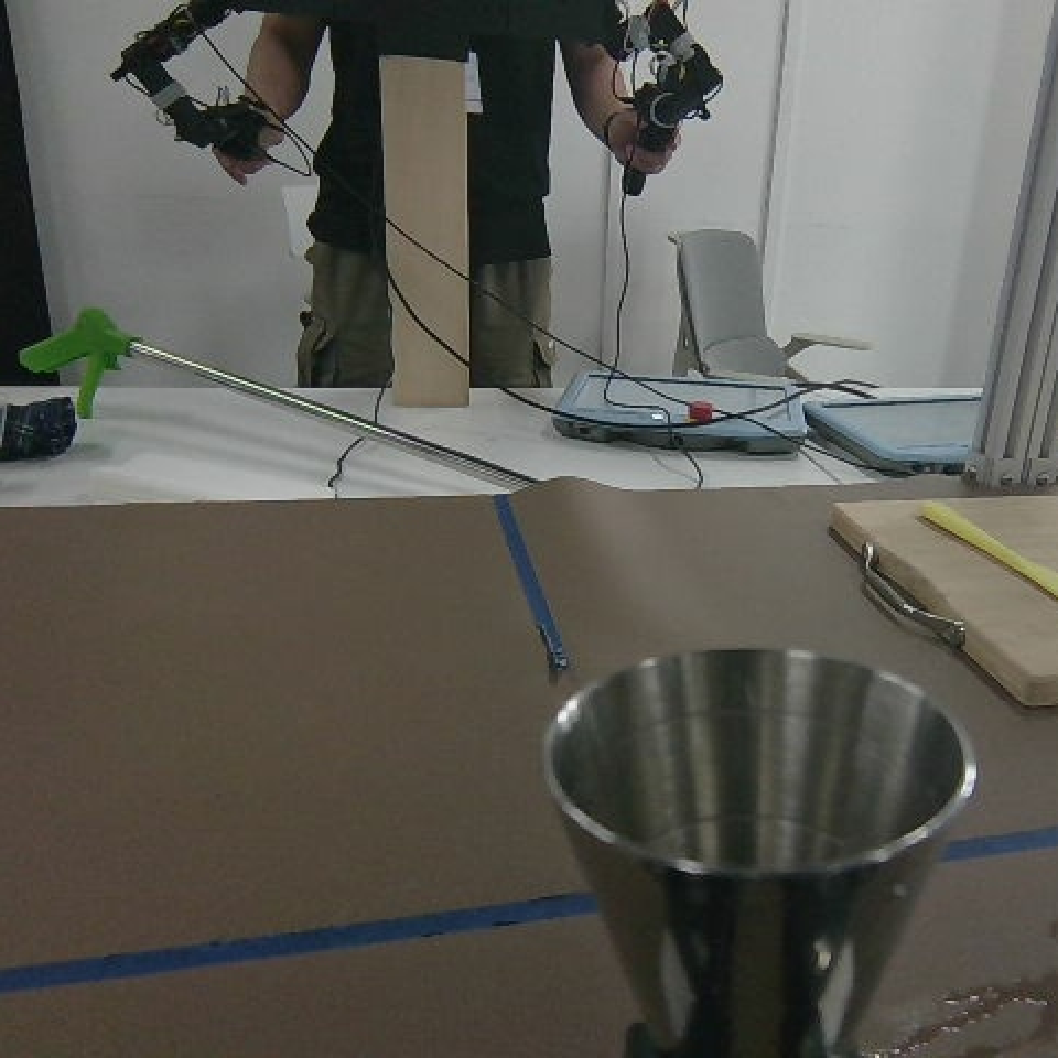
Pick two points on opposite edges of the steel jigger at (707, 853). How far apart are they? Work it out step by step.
Actual span: about 6.1 cm
Edges: (574, 853), (937, 853)
Apparent span = 937 - 574 = 363 px
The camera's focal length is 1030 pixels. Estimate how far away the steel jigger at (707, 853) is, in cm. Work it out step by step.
Depth = focal length * actual span / apparent span = 1030 * 6.1 / 363 = 17.3 cm
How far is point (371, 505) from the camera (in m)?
0.674
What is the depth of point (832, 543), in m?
0.667
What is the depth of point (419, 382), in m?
1.247
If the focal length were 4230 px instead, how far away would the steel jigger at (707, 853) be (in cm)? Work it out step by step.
Depth = focal length * actual span / apparent span = 4230 * 6.1 / 363 = 71.1 cm
